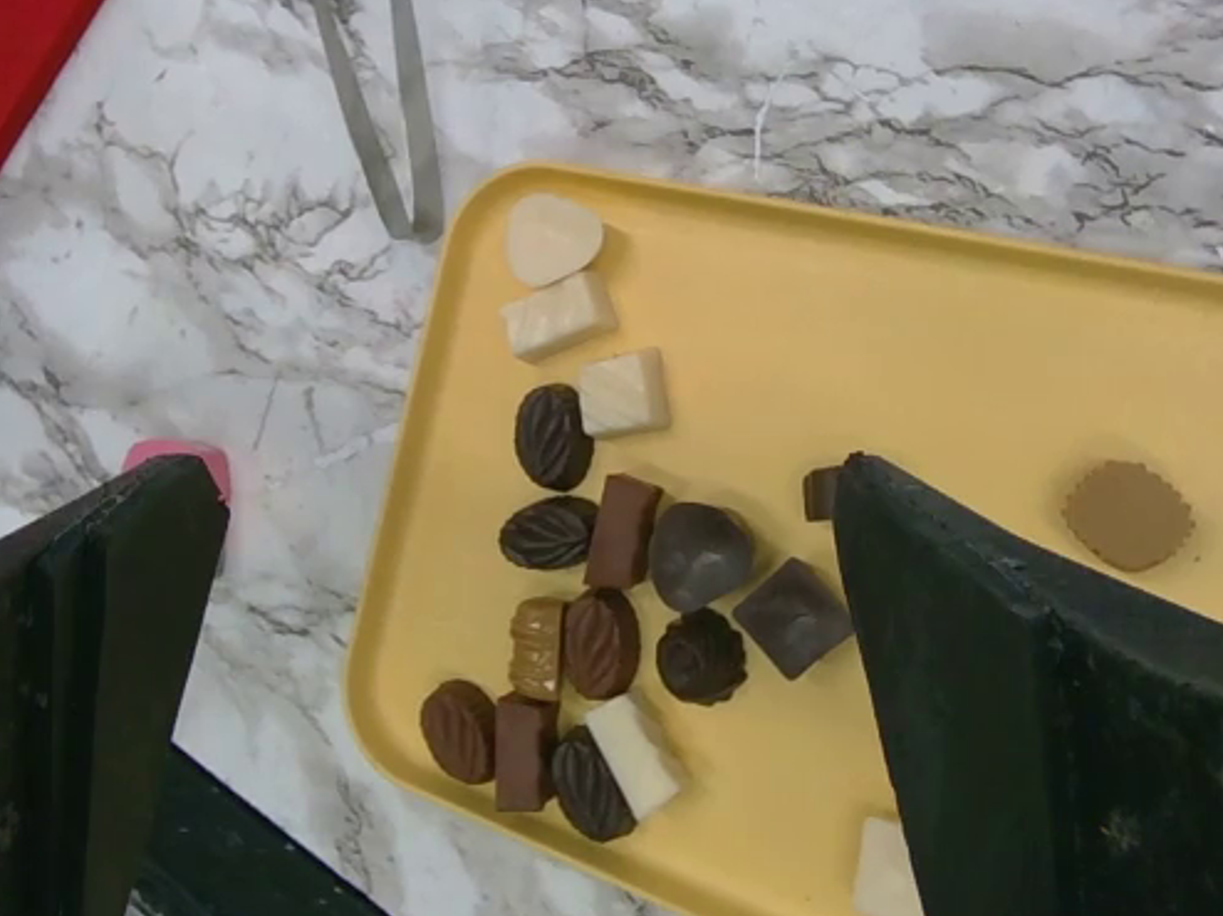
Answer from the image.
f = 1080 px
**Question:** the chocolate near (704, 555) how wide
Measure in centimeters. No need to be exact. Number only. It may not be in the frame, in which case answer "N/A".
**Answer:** 3

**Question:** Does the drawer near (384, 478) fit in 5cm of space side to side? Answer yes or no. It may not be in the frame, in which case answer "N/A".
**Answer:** N/A

